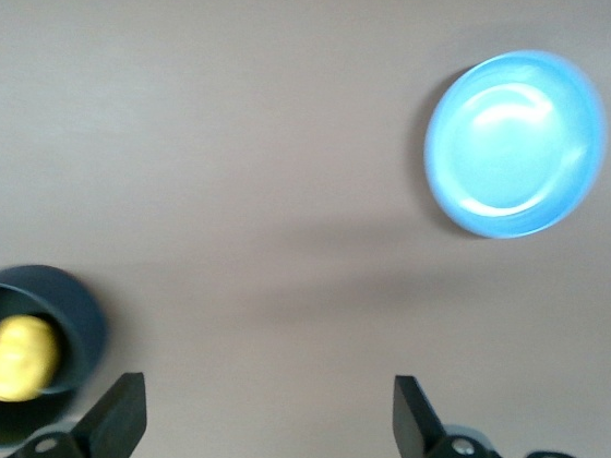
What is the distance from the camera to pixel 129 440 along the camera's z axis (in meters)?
0.134

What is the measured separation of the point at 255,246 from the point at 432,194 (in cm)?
21.1

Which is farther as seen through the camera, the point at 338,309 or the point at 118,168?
the point at 338,309

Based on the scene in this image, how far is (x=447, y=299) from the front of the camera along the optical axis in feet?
1.665

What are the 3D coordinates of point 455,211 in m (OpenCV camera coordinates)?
(0.169, -0.020, 0.476)

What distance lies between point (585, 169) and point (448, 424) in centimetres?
34.9

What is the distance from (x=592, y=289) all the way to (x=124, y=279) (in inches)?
22.16

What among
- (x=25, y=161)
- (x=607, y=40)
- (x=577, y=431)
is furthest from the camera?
(x=577, y=431)

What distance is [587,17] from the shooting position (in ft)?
1.543

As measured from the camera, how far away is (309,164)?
46.9 cm

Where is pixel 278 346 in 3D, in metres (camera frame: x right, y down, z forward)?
(-0.032, 0.139, 0.499)

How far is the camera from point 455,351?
0.520 meters

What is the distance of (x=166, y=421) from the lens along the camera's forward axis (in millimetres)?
501

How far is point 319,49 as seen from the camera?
0.451m

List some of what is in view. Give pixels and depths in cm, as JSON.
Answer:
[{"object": "potato", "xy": [19, 359], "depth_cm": 40.2}, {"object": "plate", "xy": [515, 144], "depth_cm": 47.8}]

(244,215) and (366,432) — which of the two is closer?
(244,215)

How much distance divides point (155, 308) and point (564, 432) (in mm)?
547

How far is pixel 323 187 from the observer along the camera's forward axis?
1.555 feet
